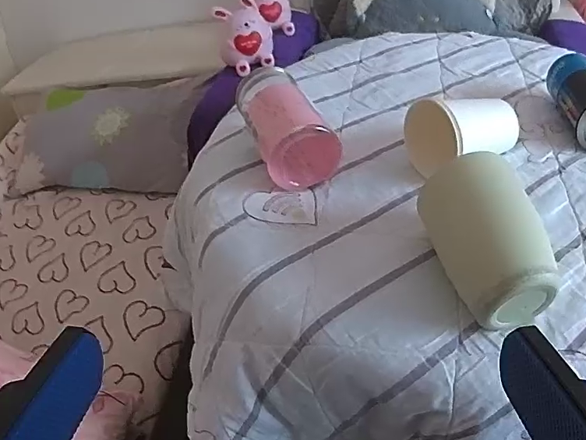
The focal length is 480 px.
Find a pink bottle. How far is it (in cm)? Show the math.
Location: (301, 152)
Opposite edges: (257, 141), (317, 113)
Size in the image = √((317 − 257)² + (141 − 113)²) = 66 px
Real size ≈ 5.8 cm
Distance = focal length × real size / size in the image = 480 × 5.8 / 66 = 42.2 cm
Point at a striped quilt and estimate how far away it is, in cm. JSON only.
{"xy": [345, 377], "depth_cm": 30.6}
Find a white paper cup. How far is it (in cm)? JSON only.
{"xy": [440, 131], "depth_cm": 38.6}
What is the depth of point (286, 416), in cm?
35.2
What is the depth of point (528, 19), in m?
1.104
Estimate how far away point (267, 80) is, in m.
0.464
